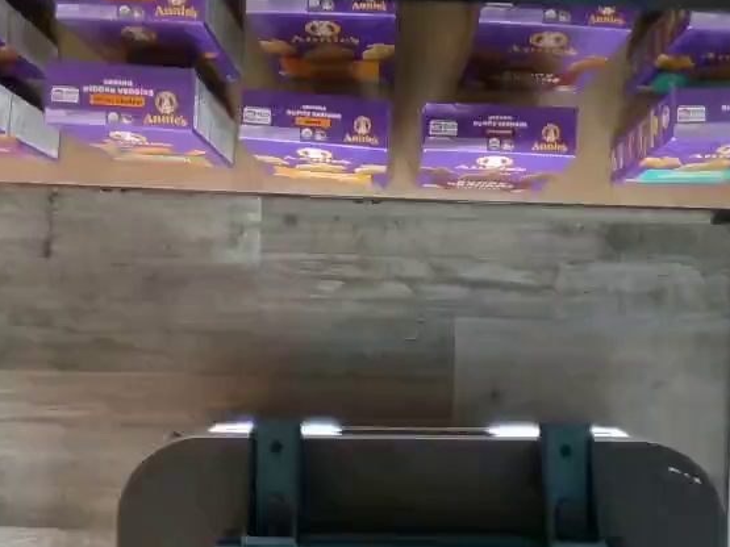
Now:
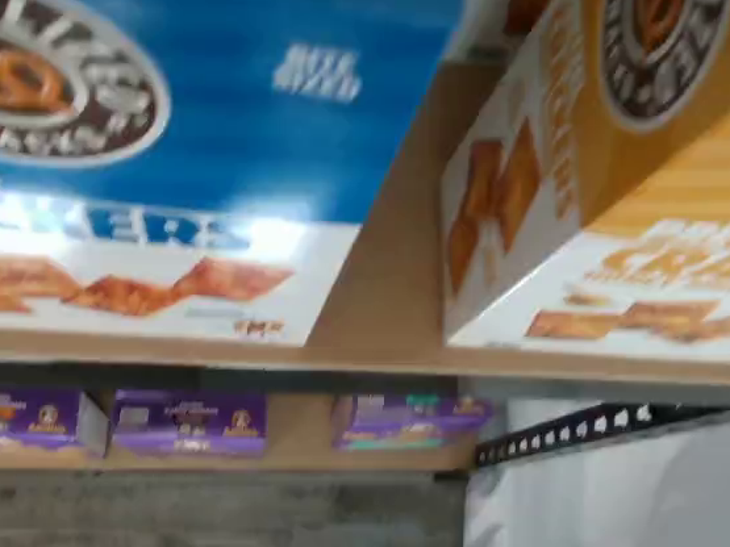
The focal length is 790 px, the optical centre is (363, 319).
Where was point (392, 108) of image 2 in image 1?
out of view
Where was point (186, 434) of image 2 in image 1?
[495, 148]
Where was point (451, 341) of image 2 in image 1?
out of view
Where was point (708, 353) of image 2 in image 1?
out of view
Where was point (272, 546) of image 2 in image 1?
[539, 280]
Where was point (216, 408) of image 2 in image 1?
[524, 122]
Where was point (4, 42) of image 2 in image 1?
out of view
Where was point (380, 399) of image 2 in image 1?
[701, 111]
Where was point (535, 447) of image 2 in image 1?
out of view
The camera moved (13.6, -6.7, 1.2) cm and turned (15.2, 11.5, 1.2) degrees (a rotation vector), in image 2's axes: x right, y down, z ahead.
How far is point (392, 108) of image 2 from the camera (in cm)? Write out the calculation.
Same point in image 1: out of view, so can't triangulate
Estimated depth ≈ 13.4 cm
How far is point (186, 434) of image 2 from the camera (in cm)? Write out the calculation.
Same point in image 1: (495, 148)
Lens distortion: small
Without the rotation = (495, 148) rotated by (-15.2, -11.5, -1.2) degrees = (332, 361)
Parallax in x = 332 − 186 = 146 px
Pixels from centre = 332 − 363 = -31 px
Depth = (focal length × move right − pixels from centre × move ahead) ÷ parallax = (790 × 13.6 − (-31) × 1.2) ÷ 146 = (10744 − (-37.2)) ÷ 146 = 10781.2 ÷ 146 = 73.8 cm
